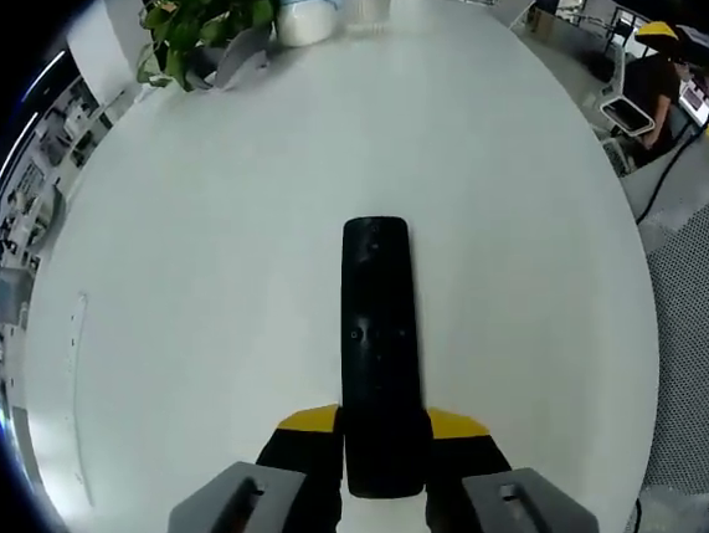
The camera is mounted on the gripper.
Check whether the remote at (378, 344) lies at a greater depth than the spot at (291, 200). no
